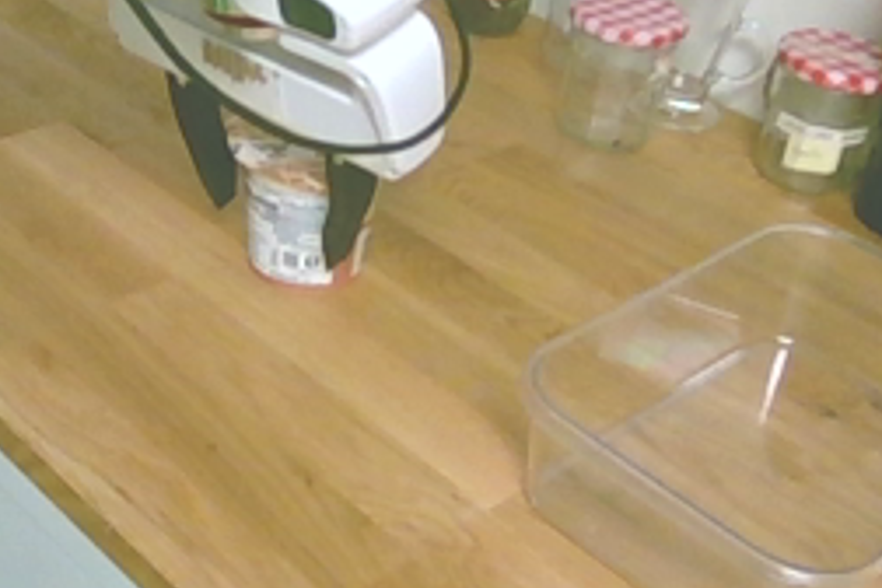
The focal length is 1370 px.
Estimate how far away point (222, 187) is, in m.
0.79
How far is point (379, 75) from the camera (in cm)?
61.7
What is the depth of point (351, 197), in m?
0.72
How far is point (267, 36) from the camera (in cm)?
66.3
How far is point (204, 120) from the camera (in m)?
0.75
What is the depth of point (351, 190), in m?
0.71
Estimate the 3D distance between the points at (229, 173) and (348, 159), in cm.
12.3
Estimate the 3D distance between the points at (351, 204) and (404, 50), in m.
0.12
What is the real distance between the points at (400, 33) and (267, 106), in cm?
9.5
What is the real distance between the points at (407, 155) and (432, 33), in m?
0.06
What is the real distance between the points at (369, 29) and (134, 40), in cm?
18.2
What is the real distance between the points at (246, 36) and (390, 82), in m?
0.09
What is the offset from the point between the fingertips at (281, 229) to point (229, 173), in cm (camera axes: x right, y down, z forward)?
-3.0, -3.2, 0.2
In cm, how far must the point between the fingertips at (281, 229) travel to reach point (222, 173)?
4.7
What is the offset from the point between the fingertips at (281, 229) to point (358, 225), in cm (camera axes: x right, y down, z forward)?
4.4, 0.2, -4.1
